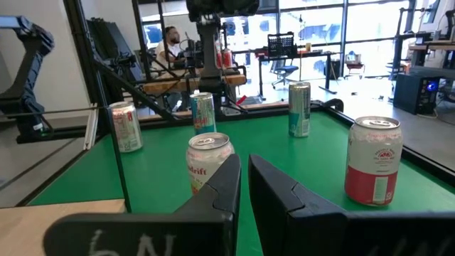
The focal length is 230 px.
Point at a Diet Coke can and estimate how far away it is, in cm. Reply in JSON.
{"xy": [126, 127], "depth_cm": 58.4}
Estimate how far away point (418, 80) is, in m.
3.108
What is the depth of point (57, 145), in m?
0.693
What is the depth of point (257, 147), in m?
0.580
